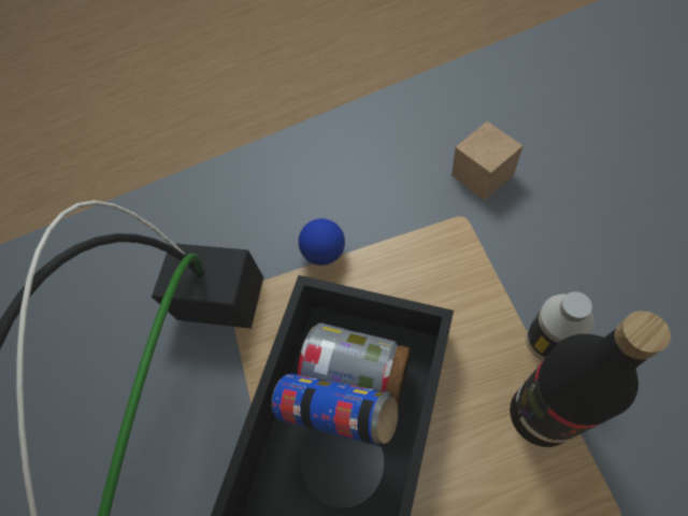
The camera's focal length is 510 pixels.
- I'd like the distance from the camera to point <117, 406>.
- about 0.675 m
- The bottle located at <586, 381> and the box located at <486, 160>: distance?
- about 0.379 m
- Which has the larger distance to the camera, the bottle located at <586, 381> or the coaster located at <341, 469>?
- the coaster
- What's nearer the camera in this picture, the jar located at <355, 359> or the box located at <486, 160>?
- the jar
